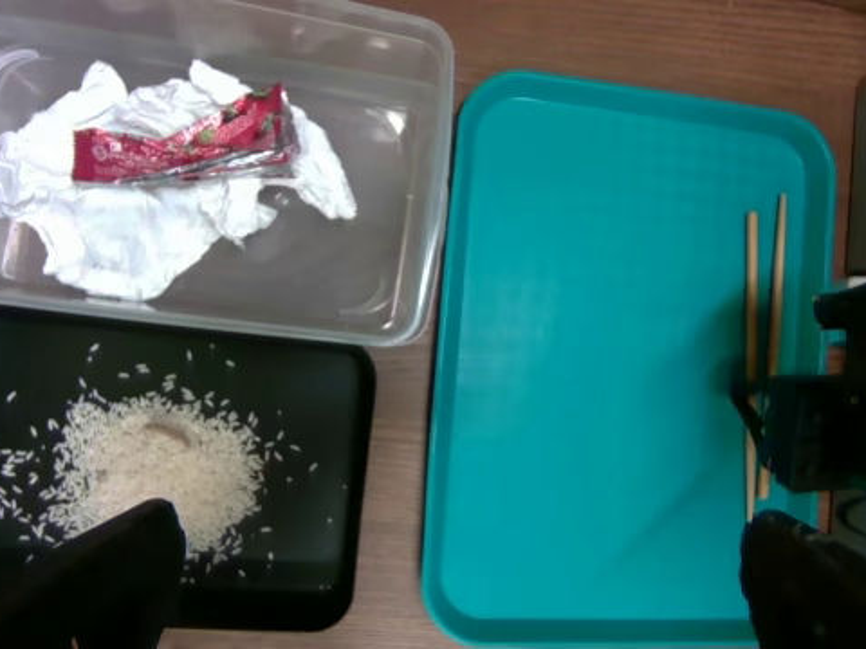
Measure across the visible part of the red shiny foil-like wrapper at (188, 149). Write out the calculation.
Physical size ≈ 13.1 cm
Opposite edges: (72, 177), (290, 126)
Size in the image = √((290 − 72)² + (177 − 126)²) = 224 px
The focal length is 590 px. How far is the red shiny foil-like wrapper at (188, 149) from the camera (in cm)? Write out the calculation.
Distance = focal length × physical size / size in the image = 590 × 13.1 / 224 = 34.5 cm
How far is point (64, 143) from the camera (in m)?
0.36
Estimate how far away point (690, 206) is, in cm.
45.8
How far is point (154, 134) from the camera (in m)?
0.36
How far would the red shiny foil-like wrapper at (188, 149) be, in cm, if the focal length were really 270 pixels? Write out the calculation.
Distance = focal length × physical size / size in the image = 270 × 13.1 / 224 = 15.8 cm
